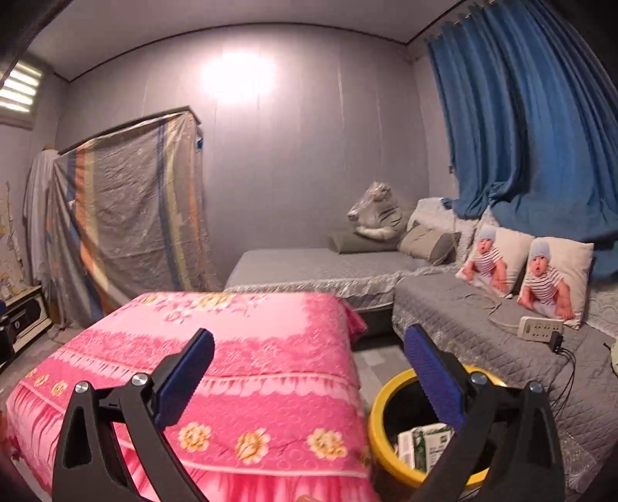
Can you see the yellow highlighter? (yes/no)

No.

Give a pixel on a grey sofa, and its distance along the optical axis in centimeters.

483,332, 65 cm

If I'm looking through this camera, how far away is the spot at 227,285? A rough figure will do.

123 cm.

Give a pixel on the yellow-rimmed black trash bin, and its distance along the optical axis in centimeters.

381,421, 29 cm

